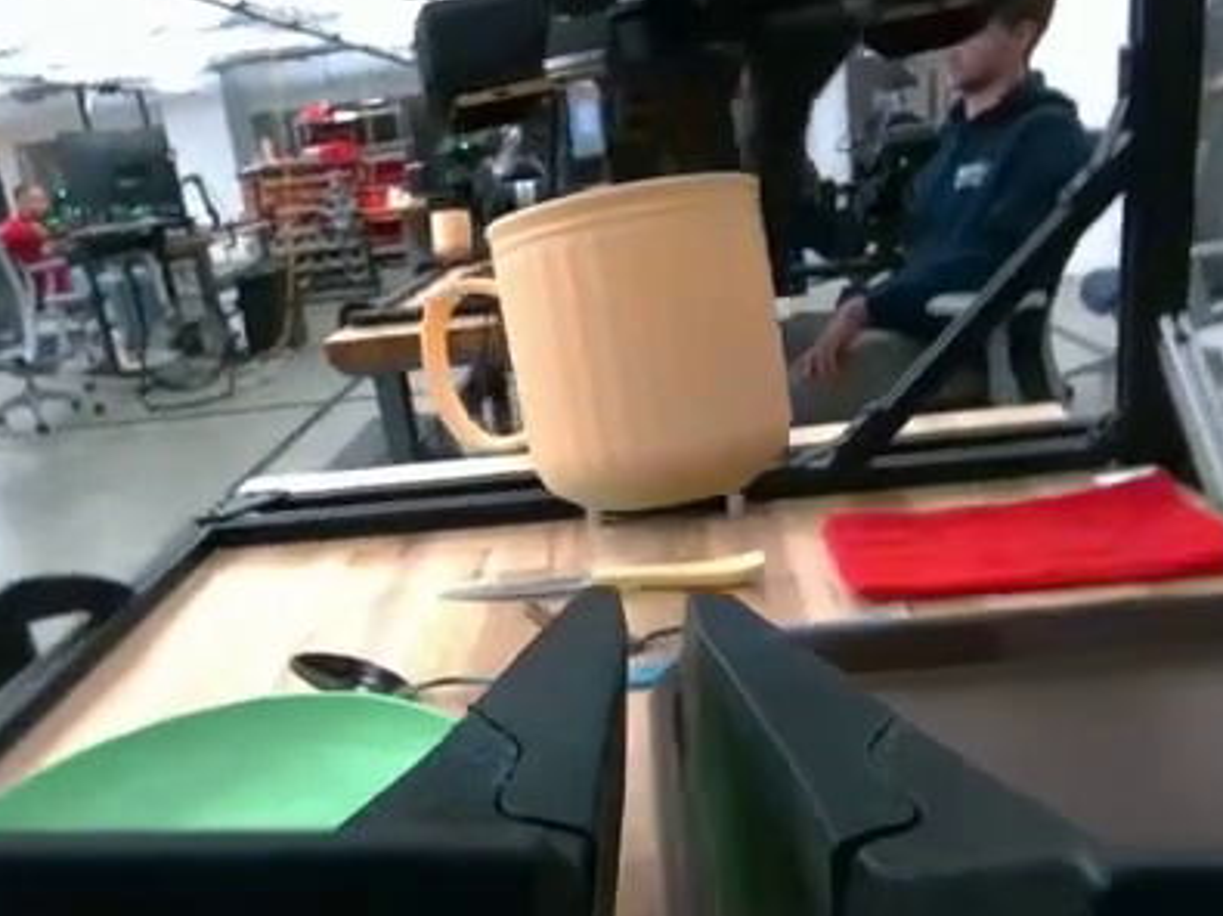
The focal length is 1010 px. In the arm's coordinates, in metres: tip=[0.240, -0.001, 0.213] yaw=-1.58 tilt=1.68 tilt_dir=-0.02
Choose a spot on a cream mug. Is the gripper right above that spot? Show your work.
Cream mug: pixel (630, 335)
Spot straight below the gripper: below the image
Error right in the image ≈ 0.006 m
Error up in the image ≈ 0.179 m
Image right, in the arm's axes = (cos(yaw), sin(yaw)) = (cos(-1.58), sin(-1.58)) = (-0.009, -1.000)
Image up, in the arm's axes = (-sin(yaw), cos(yaw)) = (1.000, -0.009)
Move = error right * image right + error up * image up = 0.006 * (-0.009, -1.000) + 0.179 * (1.000, -0.009) = (0.179, -0.008) m
New position = tip + move = (0.240, -0.001) + (0.179, -0.008) = (0.419, -0.009) m
Length of the move = sqrt(0.179^2 + (-0.008)^2) = 0.179 m
Lined up (within 0.02 m)? 0.179 >= 0.02, so no
